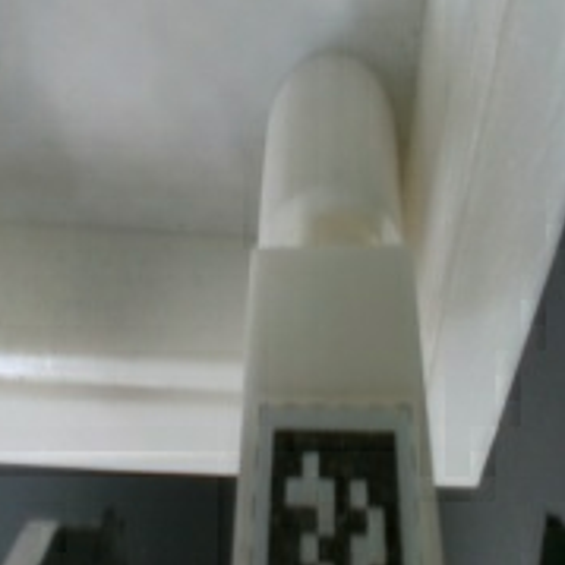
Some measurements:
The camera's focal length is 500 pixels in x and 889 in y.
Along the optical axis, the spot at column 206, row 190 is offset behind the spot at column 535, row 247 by 3.3 cm.
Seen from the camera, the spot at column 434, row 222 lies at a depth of 10.2 cm.
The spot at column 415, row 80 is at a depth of 11.7 cm.
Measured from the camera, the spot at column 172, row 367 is 12.8 cm away.
